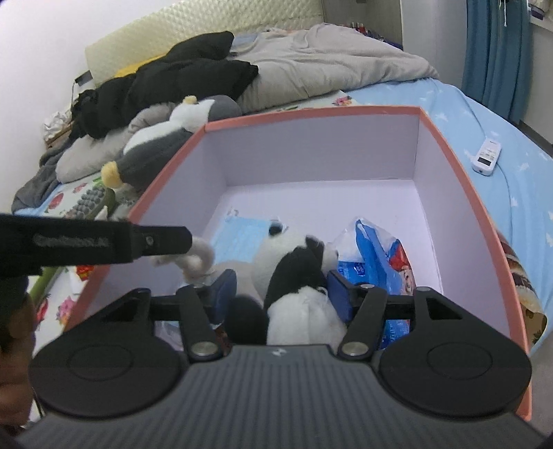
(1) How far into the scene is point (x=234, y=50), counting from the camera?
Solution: Seen from the camera, point (x=234, y=50) lies at a depth of 867 mm.
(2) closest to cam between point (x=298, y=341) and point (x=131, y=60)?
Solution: Comparing how far point (x=298, y=341) and point (x=131, y=60) are from the camera, the nearer is point (x=298, y=341).
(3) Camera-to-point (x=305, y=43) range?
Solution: Point (x=305, y=43) appears at a camera distance of 893 mm.
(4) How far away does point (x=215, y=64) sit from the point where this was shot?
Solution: Point (x=215, y=64) appears at a camera distance of 520 mm.
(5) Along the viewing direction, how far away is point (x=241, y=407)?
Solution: The distance from the camera to point (x=241, y=407) is 42 mm.
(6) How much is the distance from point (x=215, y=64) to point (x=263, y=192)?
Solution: The distance separating point (x=215, y=64) and point (x=263, y=192) is roughly 372 mm.
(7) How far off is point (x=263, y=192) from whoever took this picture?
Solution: The range from the camera to point (x=263, y=192) is 388 mm.
